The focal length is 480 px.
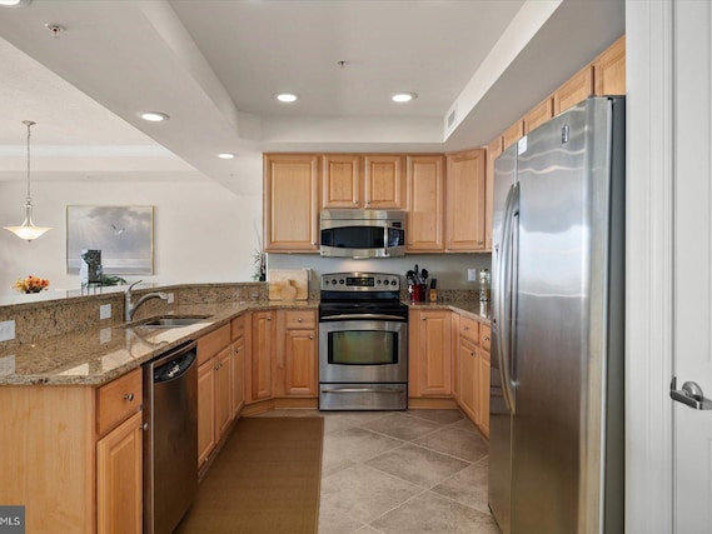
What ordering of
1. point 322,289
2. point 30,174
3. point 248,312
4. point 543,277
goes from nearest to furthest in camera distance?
point 543,277 < point 248,312 < point 322,289 < point 30,174

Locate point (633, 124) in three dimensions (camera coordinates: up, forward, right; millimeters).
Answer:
(434, 1491, 844)

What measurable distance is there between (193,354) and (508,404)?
1.51 metres

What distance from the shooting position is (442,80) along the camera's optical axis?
3.28 metres

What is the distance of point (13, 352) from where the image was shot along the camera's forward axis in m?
1.90

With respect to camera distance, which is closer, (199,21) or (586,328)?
(586,328)

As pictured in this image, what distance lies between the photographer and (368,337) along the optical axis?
407cm

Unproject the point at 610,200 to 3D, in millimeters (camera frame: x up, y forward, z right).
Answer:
(206, 1517, 787)

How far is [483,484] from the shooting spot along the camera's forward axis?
275 centimetres

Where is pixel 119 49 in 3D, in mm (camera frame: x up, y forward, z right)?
(1008, 2183, -1095)

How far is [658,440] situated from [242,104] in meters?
3.39

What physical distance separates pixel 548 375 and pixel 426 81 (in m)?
2.29

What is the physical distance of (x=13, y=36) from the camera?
6.71ft

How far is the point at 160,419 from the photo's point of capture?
1972 millimetres

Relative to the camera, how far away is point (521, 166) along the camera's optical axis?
199 cm

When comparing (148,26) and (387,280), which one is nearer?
(148,26)

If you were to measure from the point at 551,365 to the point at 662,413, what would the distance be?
370 millimetres

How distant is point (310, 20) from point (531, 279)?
1.70 metres

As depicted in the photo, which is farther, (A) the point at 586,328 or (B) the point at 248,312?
(B) the point at 248,312

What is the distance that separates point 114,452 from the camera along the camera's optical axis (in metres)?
1.62

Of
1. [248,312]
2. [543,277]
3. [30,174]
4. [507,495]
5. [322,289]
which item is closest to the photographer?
[543,277]

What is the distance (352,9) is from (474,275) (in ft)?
9.88

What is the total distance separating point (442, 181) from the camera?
4.41 metres
